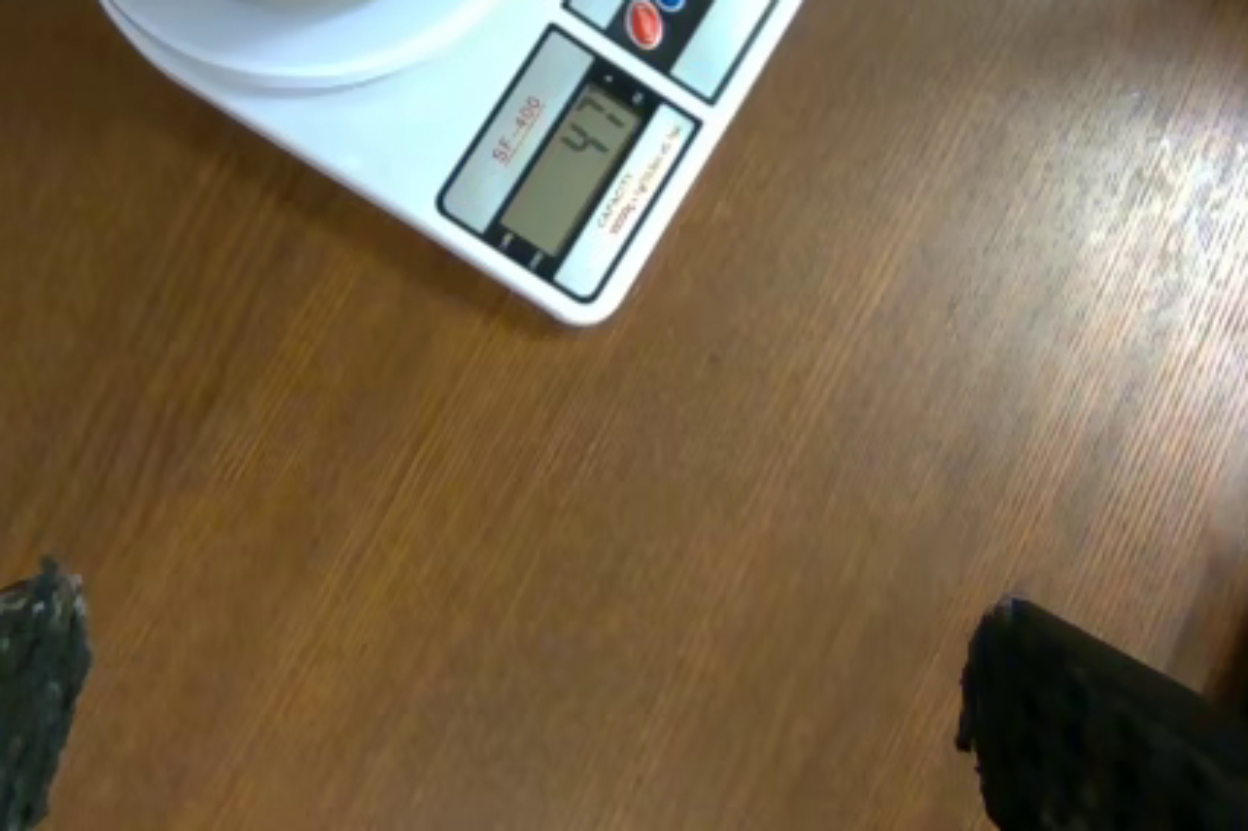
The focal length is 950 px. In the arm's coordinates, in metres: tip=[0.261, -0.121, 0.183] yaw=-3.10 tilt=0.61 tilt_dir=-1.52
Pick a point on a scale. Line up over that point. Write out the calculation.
Scale: pixel (511, 97)
Spot straight below the gripper: (539, 517)
Offset right in the picture ~ -0.010 m
Offset up in the picture ~ 0.125 m
Picture right, in the arm's axes = (cos(yaw), sin(yaw)) = (cos(-3.10), sin(-3.10)) = (-0.999, -0.042)
Picture up, in the arm's axes = (-sin(yaw), cos(yaw)) = (0.042, -0.999)
Move = offset right * picture right + offset up * picture up = -0.010 * (-0.999, -0.042) + 0.125 * (0.042, -0.999) = (0.015, -0.124) m
New position = tip + move = (0.261, -0.121) + (0.015, -0.124) = (0.276, -0.245) m
Length of the move = sqrt(0.015**2 + (-0.124)**2) = 0.125 m
Lined up already (within 0.02 m)? 0.125 >= 0.02, so no
